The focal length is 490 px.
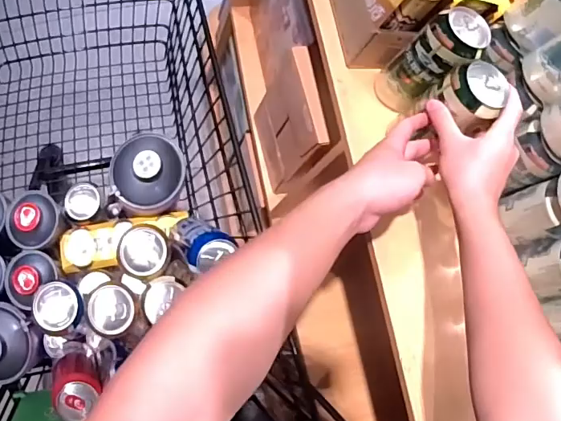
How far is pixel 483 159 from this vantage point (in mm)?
430

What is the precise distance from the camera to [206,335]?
0.266 meters

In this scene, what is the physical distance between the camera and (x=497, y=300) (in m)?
0.359

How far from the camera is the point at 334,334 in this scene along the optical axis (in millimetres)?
905

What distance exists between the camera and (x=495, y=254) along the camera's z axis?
384 mm

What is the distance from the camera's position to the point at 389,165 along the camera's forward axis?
414 millimetres

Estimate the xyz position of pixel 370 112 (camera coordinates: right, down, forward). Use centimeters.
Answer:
(10.7, -12.4, 60.1)

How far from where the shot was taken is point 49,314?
512 millimetres

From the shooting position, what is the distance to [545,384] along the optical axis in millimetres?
295

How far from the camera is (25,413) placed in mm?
565
